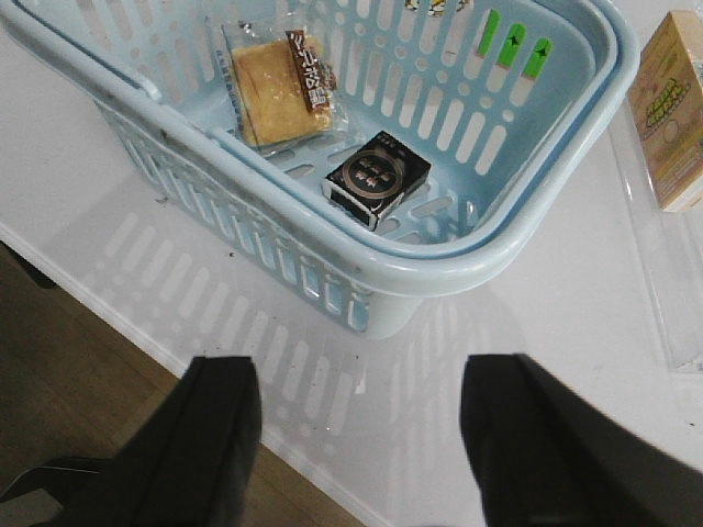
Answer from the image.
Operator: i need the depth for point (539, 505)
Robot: 2.9 inches
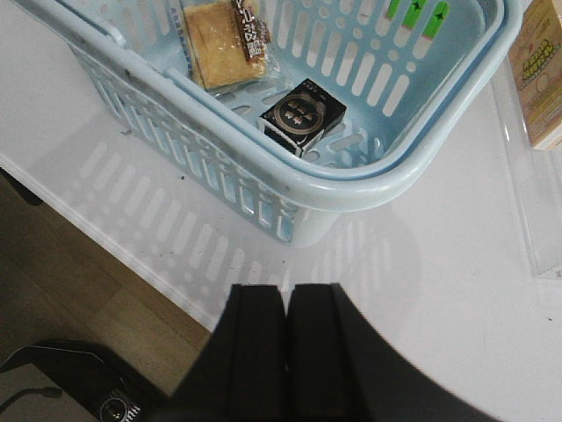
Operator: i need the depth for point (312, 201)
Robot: 8.7 inches
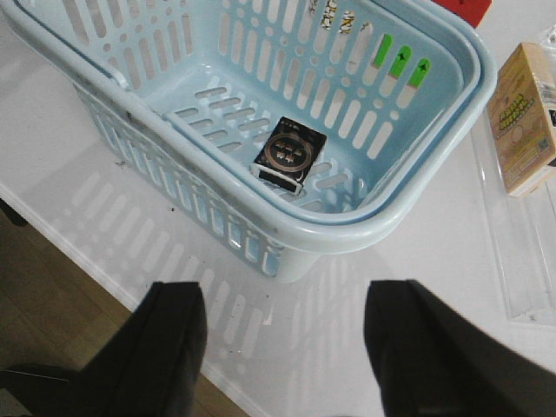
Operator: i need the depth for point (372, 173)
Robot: 17.8 inches
